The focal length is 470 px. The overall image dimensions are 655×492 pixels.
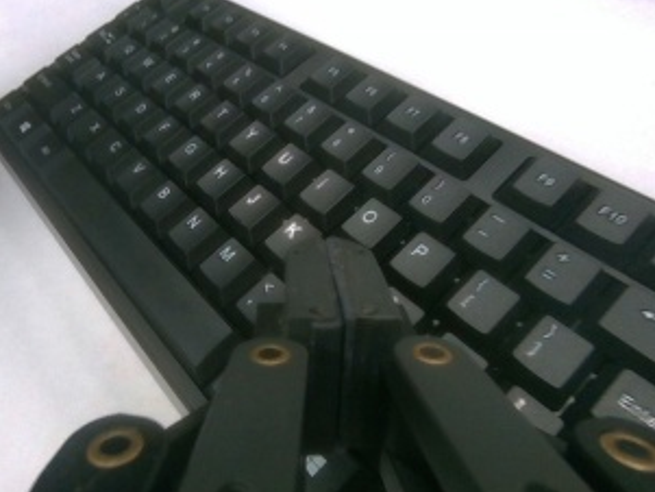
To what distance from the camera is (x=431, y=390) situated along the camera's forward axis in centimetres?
6.3

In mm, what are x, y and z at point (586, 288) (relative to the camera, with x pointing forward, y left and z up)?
(121, -63, -10)

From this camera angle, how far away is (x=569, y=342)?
11.5 centimetres

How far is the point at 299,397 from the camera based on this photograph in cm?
6.0

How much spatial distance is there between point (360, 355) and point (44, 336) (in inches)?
5.32

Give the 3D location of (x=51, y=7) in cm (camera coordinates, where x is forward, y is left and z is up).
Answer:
(28.4, 17.7, 15.3)

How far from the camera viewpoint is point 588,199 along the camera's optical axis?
0.13 metres

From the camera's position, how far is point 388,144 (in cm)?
15.5

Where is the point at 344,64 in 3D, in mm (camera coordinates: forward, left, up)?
(177, -6, 68)

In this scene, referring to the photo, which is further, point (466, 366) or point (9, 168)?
point (9, 168)

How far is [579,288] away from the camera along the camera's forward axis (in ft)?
0.40

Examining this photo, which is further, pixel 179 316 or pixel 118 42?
pixel 118 42

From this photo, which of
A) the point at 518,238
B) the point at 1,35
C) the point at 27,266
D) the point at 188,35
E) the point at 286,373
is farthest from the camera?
the point at 1,35

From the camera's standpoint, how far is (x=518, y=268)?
0.13 metres

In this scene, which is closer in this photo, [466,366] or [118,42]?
[466,366]

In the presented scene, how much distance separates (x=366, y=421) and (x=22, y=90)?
0.759 ft

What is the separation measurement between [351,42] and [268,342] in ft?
0.61

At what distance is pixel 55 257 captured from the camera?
0.18 metres

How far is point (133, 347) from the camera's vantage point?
15.2 centimetres

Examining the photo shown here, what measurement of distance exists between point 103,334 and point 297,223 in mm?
79

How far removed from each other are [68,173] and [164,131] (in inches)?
1.65

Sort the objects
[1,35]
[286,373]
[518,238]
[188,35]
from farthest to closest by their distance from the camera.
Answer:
1. [1,35]
2. [188,35]
3. [518,238]
4. [286,373]

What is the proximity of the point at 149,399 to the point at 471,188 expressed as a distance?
11.7cm
